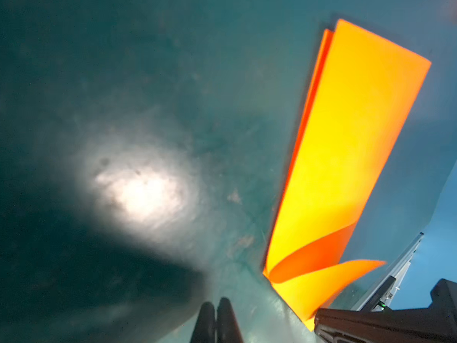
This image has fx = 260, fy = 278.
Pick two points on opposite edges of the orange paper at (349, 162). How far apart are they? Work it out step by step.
Physical size ≈ 19.3 cm
Edge pixels: (308, 327), (381, 38)
Apparent size = √((381 - 308)² + (327 - 38)²) = 298 px
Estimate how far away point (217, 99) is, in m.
0.069
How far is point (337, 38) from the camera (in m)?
0.092
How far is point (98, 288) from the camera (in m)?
0.067
